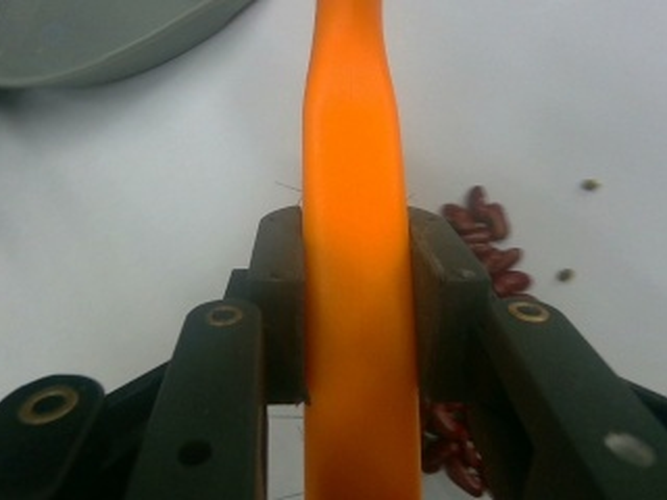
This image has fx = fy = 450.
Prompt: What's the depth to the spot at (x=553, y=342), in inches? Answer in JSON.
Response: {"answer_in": 2.6}

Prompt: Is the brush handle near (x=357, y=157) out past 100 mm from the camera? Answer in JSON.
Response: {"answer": false}

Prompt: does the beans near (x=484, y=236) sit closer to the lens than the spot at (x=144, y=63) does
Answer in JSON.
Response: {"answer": true}

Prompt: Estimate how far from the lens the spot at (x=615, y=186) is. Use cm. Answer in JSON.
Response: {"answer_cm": 17.5}

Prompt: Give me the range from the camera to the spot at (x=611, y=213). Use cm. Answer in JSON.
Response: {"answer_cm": 17.3}

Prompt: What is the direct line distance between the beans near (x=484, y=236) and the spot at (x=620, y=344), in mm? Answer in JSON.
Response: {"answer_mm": 59}

